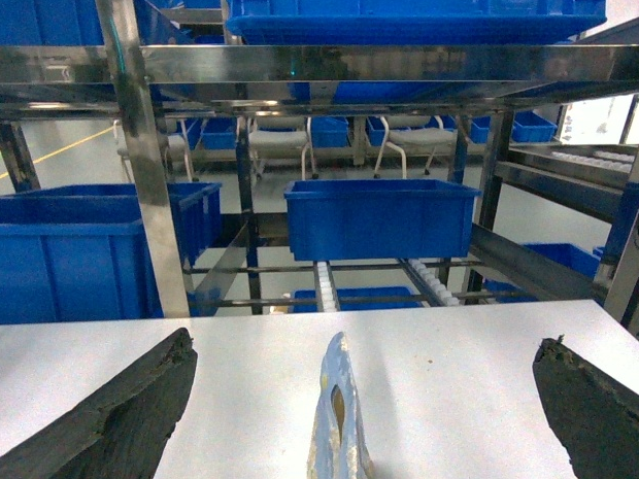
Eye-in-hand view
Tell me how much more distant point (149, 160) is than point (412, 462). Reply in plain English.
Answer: From the camera, point (149, 160) is more distant than point (412, 462) by 12.4 centimetres.
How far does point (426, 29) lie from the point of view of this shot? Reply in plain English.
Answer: The camera is separated from point (426, 29) by 44.9 centimetres.
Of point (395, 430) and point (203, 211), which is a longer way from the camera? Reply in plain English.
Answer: Seen from the camera, of point (395, 430) and point (203, 211) the further one is point (203, 211).
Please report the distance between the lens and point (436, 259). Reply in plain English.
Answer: The estimated depth of point (436, 259) from the camera is 112.3 centimetres.
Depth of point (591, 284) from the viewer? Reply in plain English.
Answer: Looking through the camera, point (591, 284) is about 68.4 centimetres away.
